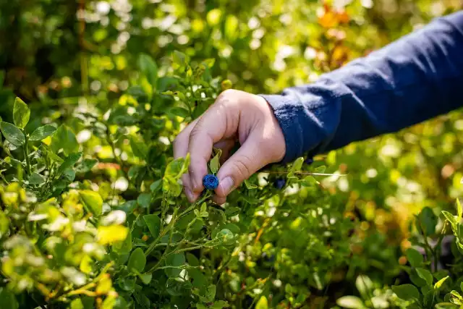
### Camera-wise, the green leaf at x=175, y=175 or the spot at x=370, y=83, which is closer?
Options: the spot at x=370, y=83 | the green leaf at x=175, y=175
the green leaf at x=175, y=175

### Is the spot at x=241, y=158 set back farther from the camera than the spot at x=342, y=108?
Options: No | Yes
No

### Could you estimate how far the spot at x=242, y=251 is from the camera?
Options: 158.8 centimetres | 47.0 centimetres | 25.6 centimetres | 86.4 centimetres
86.4 centimetres

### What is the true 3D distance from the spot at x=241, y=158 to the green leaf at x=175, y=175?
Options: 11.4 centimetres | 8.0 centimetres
11.4 centimetres

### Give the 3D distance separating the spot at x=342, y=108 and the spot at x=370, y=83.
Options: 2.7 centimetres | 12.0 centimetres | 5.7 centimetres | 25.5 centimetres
5.7 centimetres

